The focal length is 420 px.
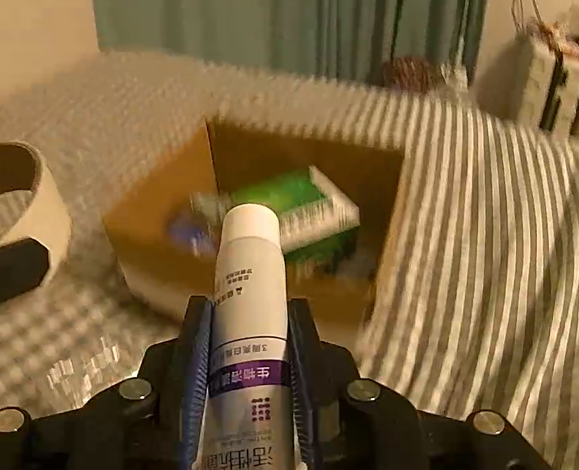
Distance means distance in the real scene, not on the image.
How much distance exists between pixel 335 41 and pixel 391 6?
386 mm

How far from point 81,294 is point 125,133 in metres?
0.301

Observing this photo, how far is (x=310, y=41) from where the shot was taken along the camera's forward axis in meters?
2.104

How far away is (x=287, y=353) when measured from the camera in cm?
10.1

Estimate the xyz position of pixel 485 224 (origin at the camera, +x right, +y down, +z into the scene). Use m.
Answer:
(0.216, -0.008, 0.425)

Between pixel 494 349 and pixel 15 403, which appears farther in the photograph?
pixel 494 349

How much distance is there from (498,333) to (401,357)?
0.090 meters

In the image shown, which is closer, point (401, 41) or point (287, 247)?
point (287, 247)

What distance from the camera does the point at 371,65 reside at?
223.0 centimetres

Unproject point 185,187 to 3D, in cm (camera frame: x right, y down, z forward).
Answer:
(-10.1, -4.6, 39.5)

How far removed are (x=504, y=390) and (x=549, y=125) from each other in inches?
64.45

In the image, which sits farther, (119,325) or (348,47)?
(348,47)

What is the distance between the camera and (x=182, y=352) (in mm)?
88

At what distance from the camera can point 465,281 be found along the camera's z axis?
0.373 m

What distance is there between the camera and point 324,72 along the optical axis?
2.283 metres

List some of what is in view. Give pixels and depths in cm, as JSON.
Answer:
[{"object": "green packet", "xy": [302, 201], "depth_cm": 34.9}, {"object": "open cardboard box", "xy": [180, 222], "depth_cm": 37.5}, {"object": "striped bed", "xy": [553, 289], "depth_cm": 34.2}, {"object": "white tube", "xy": [248, 289], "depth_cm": 11.2}]

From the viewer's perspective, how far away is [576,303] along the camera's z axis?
12.04 inches

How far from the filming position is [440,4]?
1.862 metres
